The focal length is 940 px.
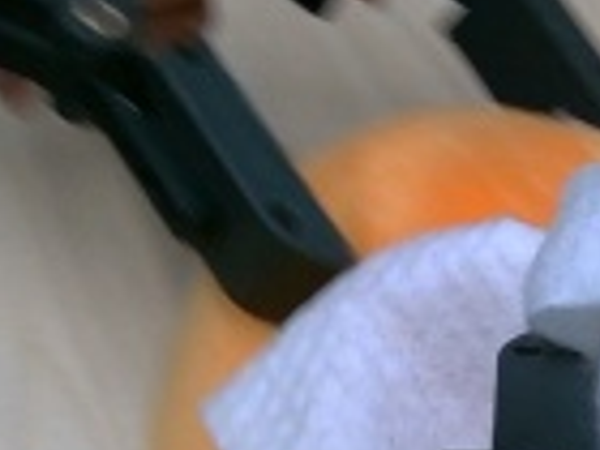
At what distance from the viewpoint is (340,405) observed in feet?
0.32

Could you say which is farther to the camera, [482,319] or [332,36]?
[332,36]

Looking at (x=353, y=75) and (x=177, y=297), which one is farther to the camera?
(x=353, y=75)

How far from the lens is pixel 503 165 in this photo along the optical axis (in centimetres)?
13.2

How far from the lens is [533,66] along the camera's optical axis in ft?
0.58

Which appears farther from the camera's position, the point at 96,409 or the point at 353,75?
the point at 353,75

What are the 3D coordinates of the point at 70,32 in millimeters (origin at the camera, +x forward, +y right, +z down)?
(135, -28, -25)

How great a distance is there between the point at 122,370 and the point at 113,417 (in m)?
0.01

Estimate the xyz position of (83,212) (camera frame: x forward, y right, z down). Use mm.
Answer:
(280, -57, -2)

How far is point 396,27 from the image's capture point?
339mm

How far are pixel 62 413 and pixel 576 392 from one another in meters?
0.17

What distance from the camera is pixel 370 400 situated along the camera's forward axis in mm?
95

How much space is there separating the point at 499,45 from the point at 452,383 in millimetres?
103

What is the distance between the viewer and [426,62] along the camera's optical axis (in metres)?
0.32

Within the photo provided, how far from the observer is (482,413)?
0.308 feet

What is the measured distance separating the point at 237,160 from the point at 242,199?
0.033 feet

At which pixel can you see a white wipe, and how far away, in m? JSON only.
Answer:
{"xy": [409, 379], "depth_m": 0.096}

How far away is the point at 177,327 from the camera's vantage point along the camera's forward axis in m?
0.25
